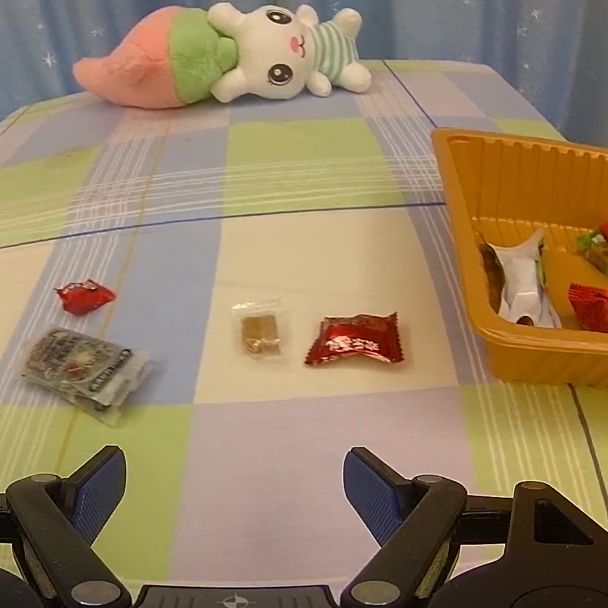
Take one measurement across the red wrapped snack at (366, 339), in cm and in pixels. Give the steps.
Real size ≈ 4.9 cm
Endpoints: (313, 341), (399, 338)
Size in the image = sqrt((399 - 313)^2 + (341 - 338)^2) = 86 px
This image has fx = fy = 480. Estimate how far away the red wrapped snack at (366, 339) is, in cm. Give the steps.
Distance = focal length * real size / size in the image = 480 * 4.9 / 86 = 27.3 cm
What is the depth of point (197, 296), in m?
0.316
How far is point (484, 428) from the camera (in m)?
0.219
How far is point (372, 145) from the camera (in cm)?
41.5
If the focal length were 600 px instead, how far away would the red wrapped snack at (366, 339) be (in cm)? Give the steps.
Distance = focal length * real size / size in the image = 600 * 4.9 / 86 = 34.2 cm
